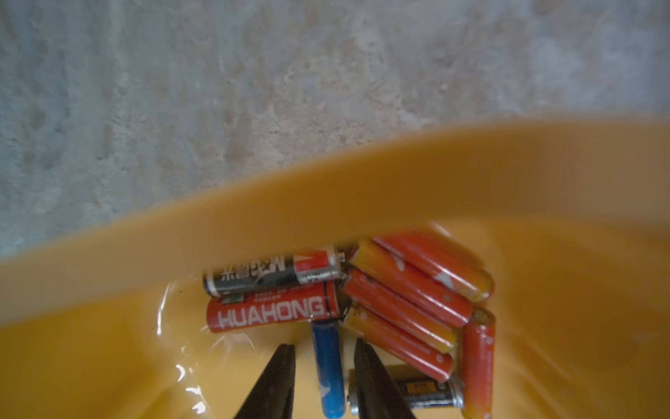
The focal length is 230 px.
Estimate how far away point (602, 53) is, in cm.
6.0
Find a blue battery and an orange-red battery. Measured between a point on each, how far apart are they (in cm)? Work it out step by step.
Blue battery: at (324, 328), depth ≈ 8.0 cm
Orange-red battery: at (382, 265), depth ≈ 7.2 cm
Offset in the image plane ≈ 2.8 cm
Depth offset = 8.0 − 7.2 = 0.8 cm
Straight-line distance = √(offset in the image plane² + depth offset²) = √(2.8² + 0.8²) = 2.9 cm
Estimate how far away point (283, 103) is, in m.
0.072
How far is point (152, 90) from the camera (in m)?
0.076
